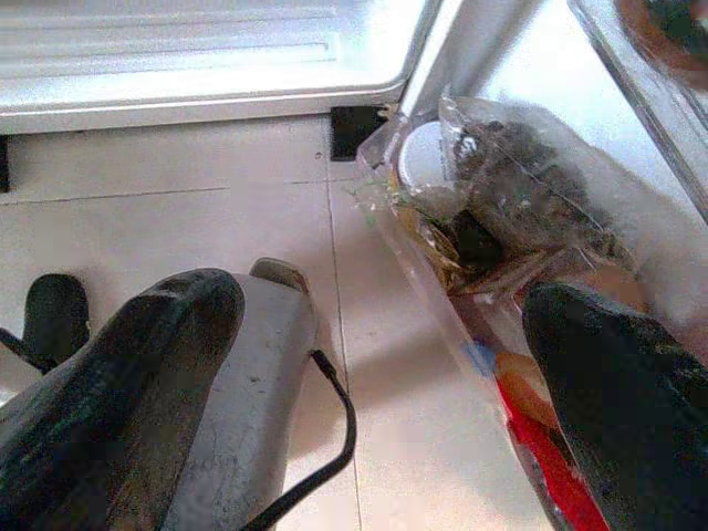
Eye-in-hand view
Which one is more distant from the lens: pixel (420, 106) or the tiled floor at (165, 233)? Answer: tiled floor at (165, 233)
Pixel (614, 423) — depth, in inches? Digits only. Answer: 2.9
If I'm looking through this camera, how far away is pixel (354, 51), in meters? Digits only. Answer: 0.414
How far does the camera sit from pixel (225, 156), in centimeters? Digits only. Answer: 57.1
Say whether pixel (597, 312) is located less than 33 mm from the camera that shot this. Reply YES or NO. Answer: NO
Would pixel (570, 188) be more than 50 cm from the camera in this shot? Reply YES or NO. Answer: NO
